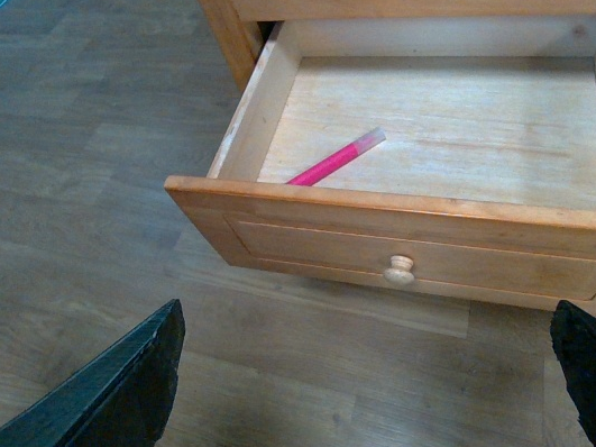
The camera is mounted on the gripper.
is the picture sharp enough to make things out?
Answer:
yeah, it's fairly clear and evenly lit, with just a bit of softness.
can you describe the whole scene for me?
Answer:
a wooden drawer with a round knob is pulled open above a grey-brown wood-look floor, and there's a pink pen-like item inside it. the dark tips of a gripper show at the lower left and right edges.
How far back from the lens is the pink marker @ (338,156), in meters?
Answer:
Approximately 0.449 meters
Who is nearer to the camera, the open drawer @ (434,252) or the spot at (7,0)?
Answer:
The open drawer @ (434,252)
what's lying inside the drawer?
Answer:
a pink, pen-like stick with a clear or whitish end is lying in the drawer.
